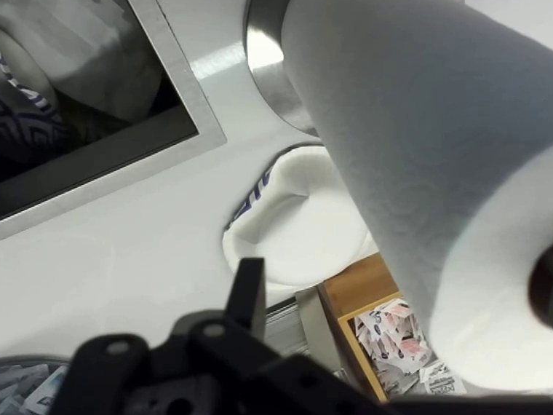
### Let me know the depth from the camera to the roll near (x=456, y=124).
16.9 cm

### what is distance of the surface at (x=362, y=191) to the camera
21.5 cm

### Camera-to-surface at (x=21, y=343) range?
52.0 cm

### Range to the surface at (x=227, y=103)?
42.6 cm

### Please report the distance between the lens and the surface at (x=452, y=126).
17.0 cm

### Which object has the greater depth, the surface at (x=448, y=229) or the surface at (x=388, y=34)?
the surface at (x=388, y=34)

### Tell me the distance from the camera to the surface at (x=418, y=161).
17.6 cm

